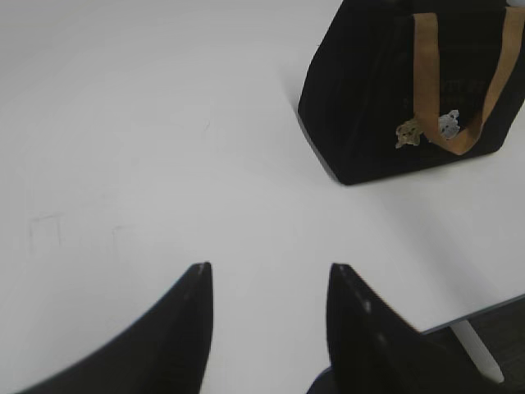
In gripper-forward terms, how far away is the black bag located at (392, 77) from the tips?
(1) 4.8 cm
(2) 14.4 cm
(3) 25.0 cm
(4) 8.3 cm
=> 3
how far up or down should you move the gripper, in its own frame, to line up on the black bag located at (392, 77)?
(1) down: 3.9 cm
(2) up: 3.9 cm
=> 2
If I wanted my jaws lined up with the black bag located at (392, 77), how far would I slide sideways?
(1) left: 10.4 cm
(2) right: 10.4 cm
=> 2
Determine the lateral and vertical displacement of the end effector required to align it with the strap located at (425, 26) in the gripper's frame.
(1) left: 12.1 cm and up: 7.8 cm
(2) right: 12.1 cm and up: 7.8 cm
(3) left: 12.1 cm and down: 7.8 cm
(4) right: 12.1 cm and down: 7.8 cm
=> 2
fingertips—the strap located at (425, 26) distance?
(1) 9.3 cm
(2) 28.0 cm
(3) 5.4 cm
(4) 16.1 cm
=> 2
